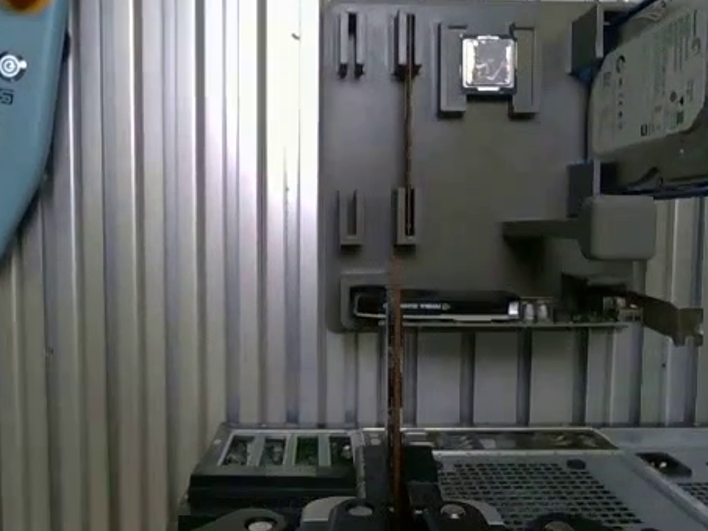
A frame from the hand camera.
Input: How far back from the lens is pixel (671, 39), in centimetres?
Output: about 31.6 centimetres
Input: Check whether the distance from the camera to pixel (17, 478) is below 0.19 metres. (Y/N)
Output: N
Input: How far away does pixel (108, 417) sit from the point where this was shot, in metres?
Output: about 0.405 metres
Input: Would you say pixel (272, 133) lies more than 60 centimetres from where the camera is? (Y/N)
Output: N
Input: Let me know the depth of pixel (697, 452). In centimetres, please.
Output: about 41.0 centimetres
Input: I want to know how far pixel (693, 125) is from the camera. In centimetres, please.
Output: about 29.9 centimetres
